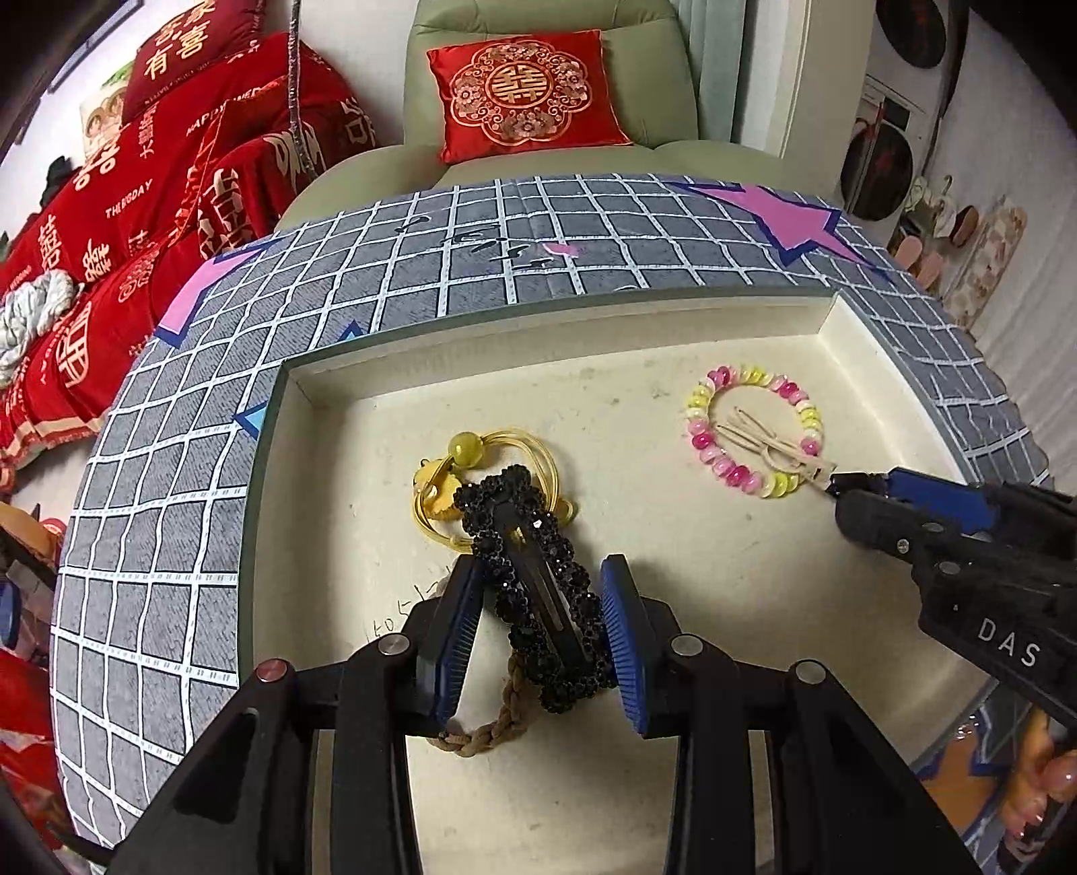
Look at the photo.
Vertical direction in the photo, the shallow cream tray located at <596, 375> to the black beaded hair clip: down.
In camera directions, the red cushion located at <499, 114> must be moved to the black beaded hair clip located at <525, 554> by 8.7 cm to the right, 75.3 cm down and 51.8 cm back.
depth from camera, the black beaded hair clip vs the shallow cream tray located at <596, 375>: closer
